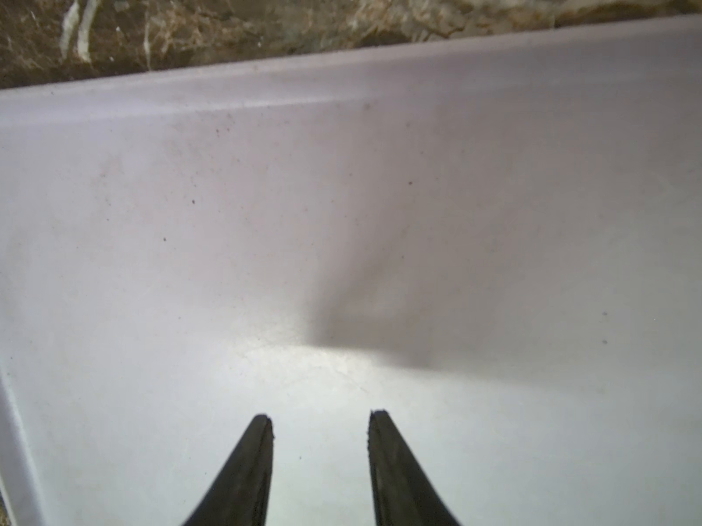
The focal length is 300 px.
The distance from the fingertips to the tray at (437, 232) is 2.9 in.
